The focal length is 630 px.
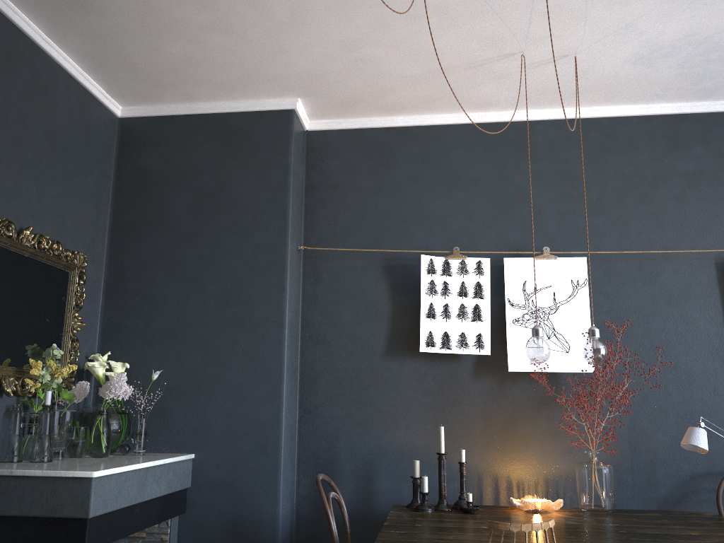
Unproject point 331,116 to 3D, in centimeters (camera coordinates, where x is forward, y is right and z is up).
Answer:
(390, -19, 103)

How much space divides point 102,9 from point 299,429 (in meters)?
2.38

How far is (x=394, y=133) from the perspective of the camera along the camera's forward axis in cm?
391

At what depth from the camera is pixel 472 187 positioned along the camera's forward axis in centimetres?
378

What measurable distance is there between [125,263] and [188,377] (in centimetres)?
78

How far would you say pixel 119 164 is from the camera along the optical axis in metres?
3.77

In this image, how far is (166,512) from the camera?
121 inches

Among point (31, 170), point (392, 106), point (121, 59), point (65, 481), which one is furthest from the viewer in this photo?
point (392, 106)

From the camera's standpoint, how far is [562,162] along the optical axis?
3.75 meters

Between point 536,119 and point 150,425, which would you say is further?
point 536,119

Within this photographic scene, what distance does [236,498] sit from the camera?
3.29 meters

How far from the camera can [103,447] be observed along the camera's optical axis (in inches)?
119

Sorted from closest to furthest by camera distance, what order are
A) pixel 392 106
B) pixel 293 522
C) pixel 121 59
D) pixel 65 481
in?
pixel 65 481
pixel 121 59
pixel 293 522
pixel 392 106

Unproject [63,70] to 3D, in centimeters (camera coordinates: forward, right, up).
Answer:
(328, -156, 110)

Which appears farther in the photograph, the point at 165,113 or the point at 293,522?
the point at 165,113

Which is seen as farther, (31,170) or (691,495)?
(691,495)

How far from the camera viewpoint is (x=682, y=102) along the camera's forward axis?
3684 millimetres

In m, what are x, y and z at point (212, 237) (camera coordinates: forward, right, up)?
(3.60, -0.86, 0.25)

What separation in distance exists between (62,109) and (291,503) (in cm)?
244

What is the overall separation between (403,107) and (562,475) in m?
2.29

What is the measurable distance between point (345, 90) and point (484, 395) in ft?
6.25

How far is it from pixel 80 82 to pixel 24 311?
1.33 metres

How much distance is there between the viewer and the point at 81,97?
344 cm
